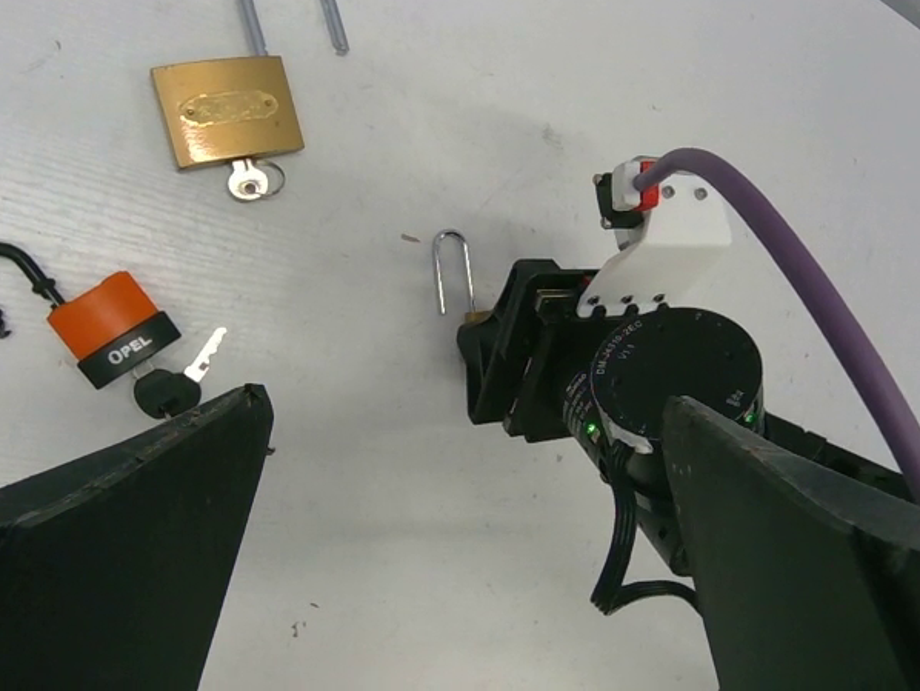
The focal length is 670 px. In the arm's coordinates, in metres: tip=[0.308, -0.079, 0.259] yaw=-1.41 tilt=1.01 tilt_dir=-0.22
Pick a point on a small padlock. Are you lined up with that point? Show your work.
Small padlock: pixel (111, 325)
Where the gripper would land if lowered vertically: (247, 364)
Offset right in the image ≈ -0.067 m
Offset up in the image ≈ 0.021 m
Image right, in the arm's axes = (cos(yaw), sin(yaw)) = (cos(-1.41), sin(-1.41)) = (0.160, -0.987)
Image up, in the arm's axes = (-sin(yaw), cos(yaw)) = (0.987, 0.160)
Move = offset right · image right + offset up · image up = -0.067 · (0.160, -0.987) + 0.021 · (0.987, 0.160) = (0.010, 0.069) m
Target = tip + move = (0.308, -0.079) + (0.010, 0.069) = (0.318, -0.010) m
Length of the move = √(0.010² + 0.069²) = 0.070 m
Lined up (within 0.02 m)? 0.070 ≥ 0.02, so no
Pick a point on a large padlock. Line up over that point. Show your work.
Large padlock: pixel (223, 97)
Where the gripper would land if lowered vertically: (247, 364)
Offset right in the image ≈ -0.018 m
Offset up in the image ≈ 0.139 m
Image right, in the arm's axes = (cos(yaw), sin(yaw)) = (cos(-1.41), sin(-1.41)) = (0.160, -0.987)
Image up, in the arm's axes = (-sin(yaw), cos(yaw)) = (0.987, 0.160)
Move = offset right · image right + offset up · image up = -0.018 · (0.160, -0.987) + 0.139 · (0.987, 0.160) = (0.134, 0.040) m
Target = tip + move = (0.308, -0.079) + (0.134, 0.040) = (0.442, -0.039) m
Length of the move = √(0.134² + 0.040²) = 0.140 m
Already lined up (within 0.02 m)? 0.140 ≥ 0.02, so no
